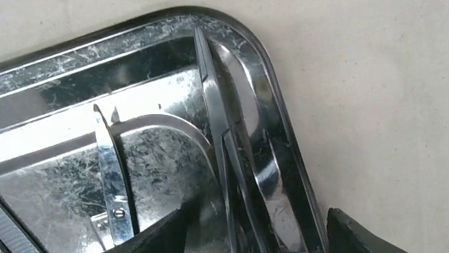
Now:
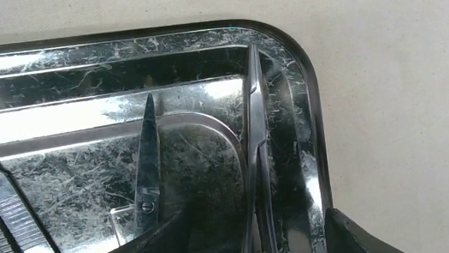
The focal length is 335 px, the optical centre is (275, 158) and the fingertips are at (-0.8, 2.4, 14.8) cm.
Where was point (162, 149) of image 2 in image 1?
[126, 155]
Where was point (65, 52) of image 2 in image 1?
[14, 75]
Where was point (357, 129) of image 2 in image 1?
[346, 142]
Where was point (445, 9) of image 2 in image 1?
out of view
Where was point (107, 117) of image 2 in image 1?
[69, 130]
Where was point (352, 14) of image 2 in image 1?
[339, 13]
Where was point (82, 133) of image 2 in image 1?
[50, 149]
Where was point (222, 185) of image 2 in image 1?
[194, 184]
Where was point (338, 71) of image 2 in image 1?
[322, 78]
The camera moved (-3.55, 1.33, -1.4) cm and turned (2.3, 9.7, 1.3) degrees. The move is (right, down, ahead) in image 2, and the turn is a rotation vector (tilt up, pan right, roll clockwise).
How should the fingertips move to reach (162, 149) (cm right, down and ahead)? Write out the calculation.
In image 1: (126, 155)
Lens distortion: small
Corrected for the turn = (126, 155) rotated by (-2.3, -9.7, -1.3) degrees = (52, 173)
Parallax in x = 52 - 162 = -110 px
Pixels from centre = 52 - 275 = -223 px
Depth = (focal length * move right - pixels from centre * move ahead) / parallax = (335 * (-3.55) - (-223) * (-1.4)) / (-110) = (-1189.25 - 312.2) / (-110) = -1501.45 / (-110) = 13.6 cm
Right of the camera = (x - centre x) * depth / focal length = (162 - 275) * 13.6 / 335 = -4.6 cm
Down from the camera = (y - centre y) * depth / focal length = (149 - 158) * 13.6 / 335 = -0.4 cm
From the fingertips = (right, down, depth) - fingertips = (-4.6, -0.4, 13.6) - (-0.8, 2.4, 14.8) = (-3.8, -2.8, -1.2) cm
Between the fingers? no
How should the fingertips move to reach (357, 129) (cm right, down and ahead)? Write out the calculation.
In image 1: (346, 142)
Lens distortion: small
Corrected for the turn = (346, 142) rotated by (-2.3, -9.7, -1.3) degrees = (288, 155)
Parallax in x = 288 - 357 = -69 px
Pixels from centre = 288 - 275 = 13 px
Depth = (focal length * move right - pixels from centre * move ahead) / parallax = (335 * (-3.55) - 13 * (-1.4)) / (-69) = (-1189.25 - (-18.2)) / (-69) = -1171.05 / (-69) = 17.0 cm
Right of the camera = (x - centre x) * depth / focal length = (357 - 275) * 17.0 / 335 = 4.2 cm
Down from the camera = (y - centre y) * depth / focal length = (129 - 158) * 17.0 / 335 = -1.5 cm
From the fingertips = (right, down, depth) - fingertips = (4.2, -1.5, 17.0) - (-0.8, 2.4, 14.8) = (5.0, -3.9, 2.2) cm
Between the fingers? no
